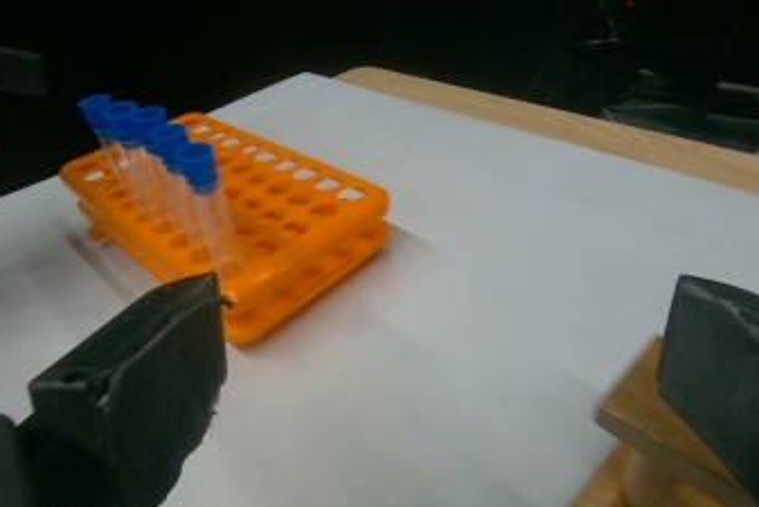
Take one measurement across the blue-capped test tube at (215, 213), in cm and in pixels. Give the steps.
Real span ≈ 6.7 cm
Edge pixels: (190, 142), (236, 272)
Apparent span = √((236 − 190)² + (272 − 142)²) = 138 px
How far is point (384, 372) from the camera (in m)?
0.25
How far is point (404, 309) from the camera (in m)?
0.29
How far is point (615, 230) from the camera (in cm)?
31.9
